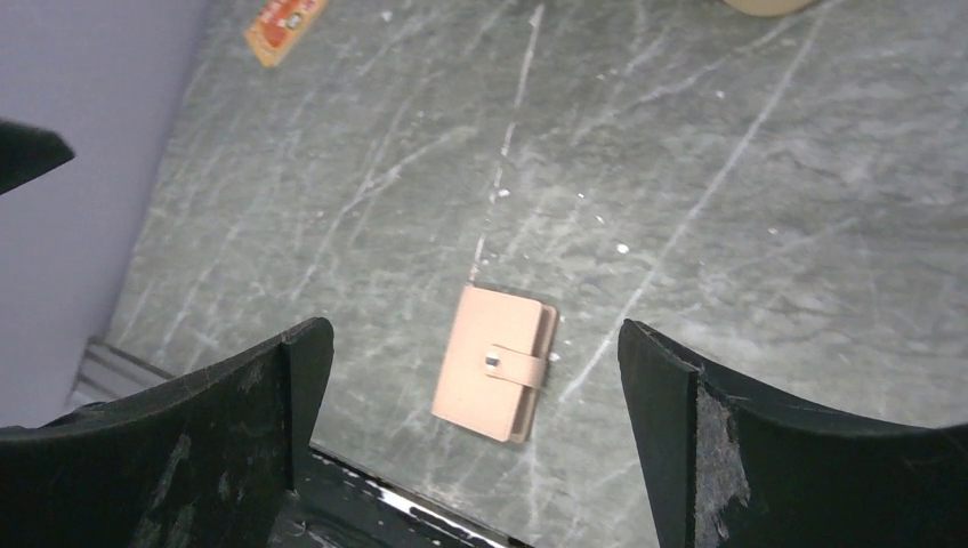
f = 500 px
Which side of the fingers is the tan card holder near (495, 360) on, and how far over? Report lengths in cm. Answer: 0.7 to the right
